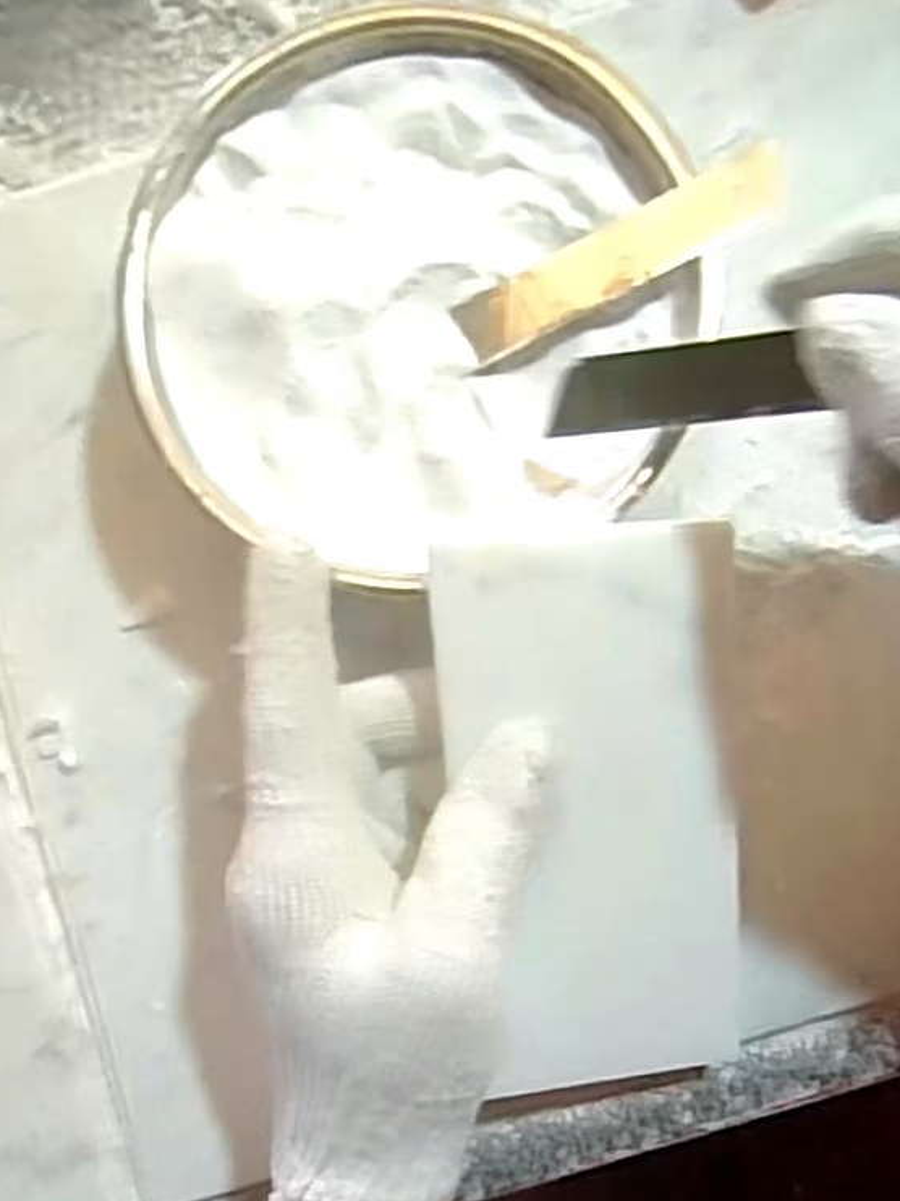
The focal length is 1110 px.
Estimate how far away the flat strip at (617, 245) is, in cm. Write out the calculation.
Endpoints: (467, 344), (781, 171)
True span ≈ 9.2 cm
Apparent span = √((781 - 467)² + (344 - 171)²) = 359 px
Depth = focal length · true span / apparent span = 1110 · 9.2 / 359 = 28.4 cm
